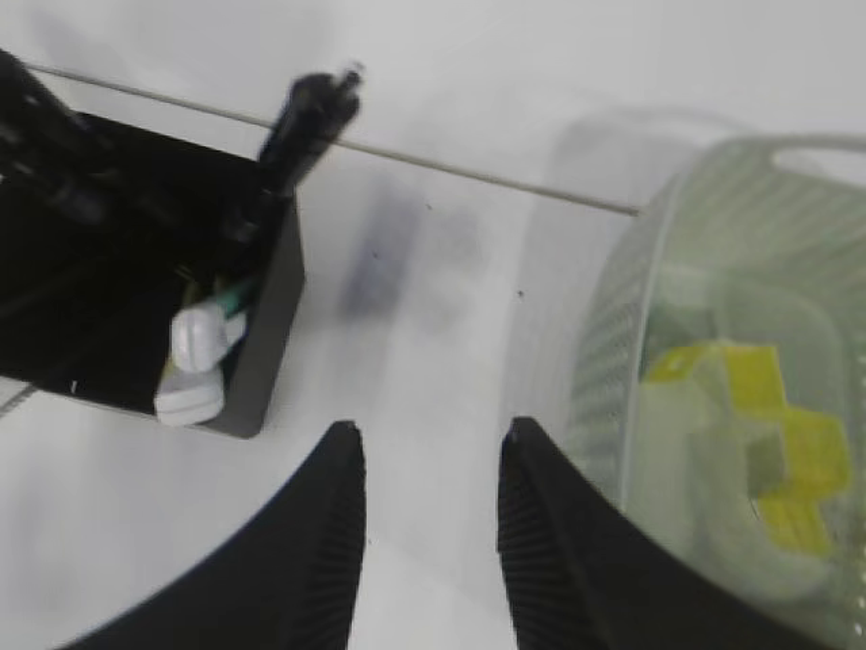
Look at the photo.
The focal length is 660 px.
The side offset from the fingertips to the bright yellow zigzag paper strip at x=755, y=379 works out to 13.5 centimeters to the right.
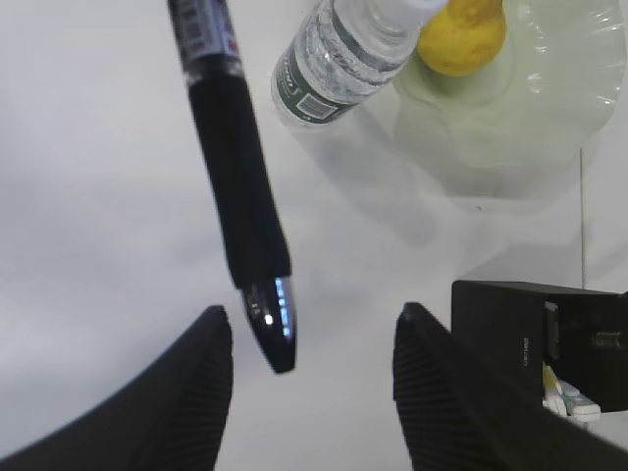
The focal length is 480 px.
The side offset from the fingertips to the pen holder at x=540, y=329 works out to 14.4 centimeters to the right.
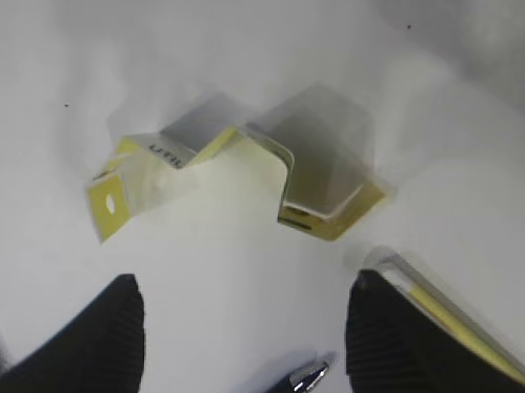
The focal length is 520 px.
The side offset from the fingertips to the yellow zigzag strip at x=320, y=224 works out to 3.1 centimeters to the right.
